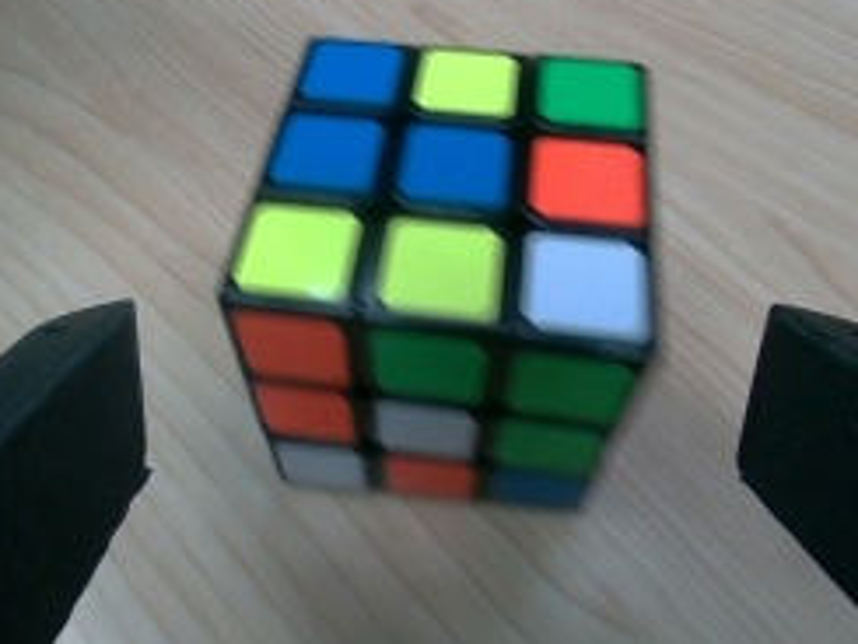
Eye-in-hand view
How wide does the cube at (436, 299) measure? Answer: The cube at (436, 299): about 5 centimetres.
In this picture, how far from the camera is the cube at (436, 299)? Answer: It's about 9 centimetres away.
